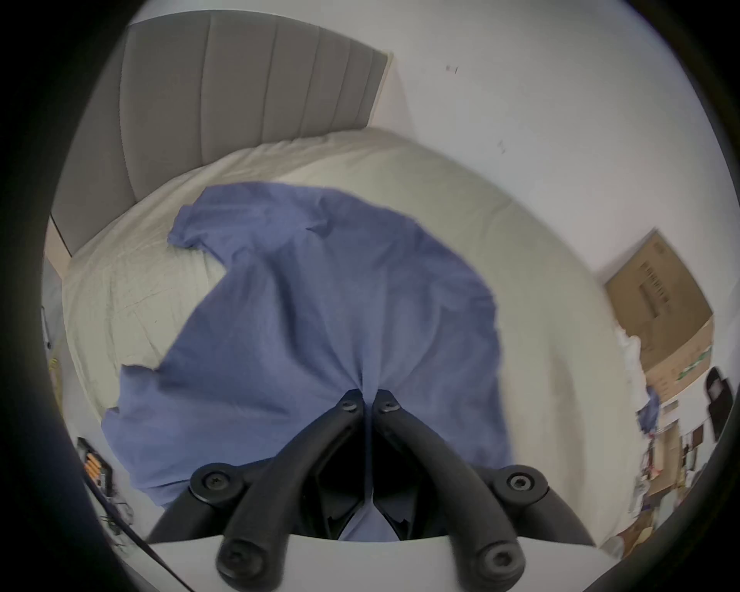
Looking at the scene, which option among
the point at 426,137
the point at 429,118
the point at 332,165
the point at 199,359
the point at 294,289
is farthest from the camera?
the point at 426,137

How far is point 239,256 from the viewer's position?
20.1 centimetres

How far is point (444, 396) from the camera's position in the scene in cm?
18.9

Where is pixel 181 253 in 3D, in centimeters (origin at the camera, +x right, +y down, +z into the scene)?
(-22.2, -5.1, 19.0)

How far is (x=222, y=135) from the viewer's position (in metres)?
0.30

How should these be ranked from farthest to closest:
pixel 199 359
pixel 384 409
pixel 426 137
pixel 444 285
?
1. pixel 426 137
2. pixel 444 285
3. pixel 199 359
4. pixel 384 409

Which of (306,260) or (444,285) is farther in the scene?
(444,285)

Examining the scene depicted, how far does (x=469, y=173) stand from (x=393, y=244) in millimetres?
727

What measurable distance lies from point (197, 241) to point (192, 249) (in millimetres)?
12

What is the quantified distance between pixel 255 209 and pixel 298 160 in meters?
0.22

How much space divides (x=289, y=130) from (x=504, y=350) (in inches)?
26.95

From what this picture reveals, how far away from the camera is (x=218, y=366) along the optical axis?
14.2cm

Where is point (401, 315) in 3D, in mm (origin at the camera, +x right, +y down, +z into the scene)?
(32, 19, 225)

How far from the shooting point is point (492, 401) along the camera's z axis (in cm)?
19.8

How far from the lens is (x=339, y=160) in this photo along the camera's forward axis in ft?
1.39

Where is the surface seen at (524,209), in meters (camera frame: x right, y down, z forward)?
(0.673, -0.381, 0.752)

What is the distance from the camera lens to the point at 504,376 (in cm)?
22.5

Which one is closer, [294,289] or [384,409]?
[384,409]

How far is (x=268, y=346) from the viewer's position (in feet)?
0.53

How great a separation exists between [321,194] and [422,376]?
26.5 cm

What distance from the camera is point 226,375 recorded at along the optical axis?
0.14 meters

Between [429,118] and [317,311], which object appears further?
[429,118]

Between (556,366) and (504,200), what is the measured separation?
0.66m
